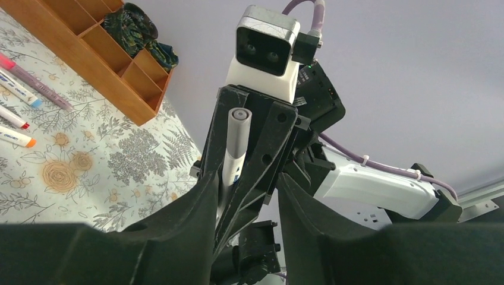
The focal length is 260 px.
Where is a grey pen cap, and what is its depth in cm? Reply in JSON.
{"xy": [240, 114], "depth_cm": 13.4}
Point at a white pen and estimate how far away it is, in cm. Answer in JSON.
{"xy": [15, 87], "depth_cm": 31.4}
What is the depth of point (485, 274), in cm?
3.1
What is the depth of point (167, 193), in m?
0.495
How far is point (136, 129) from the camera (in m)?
0.500
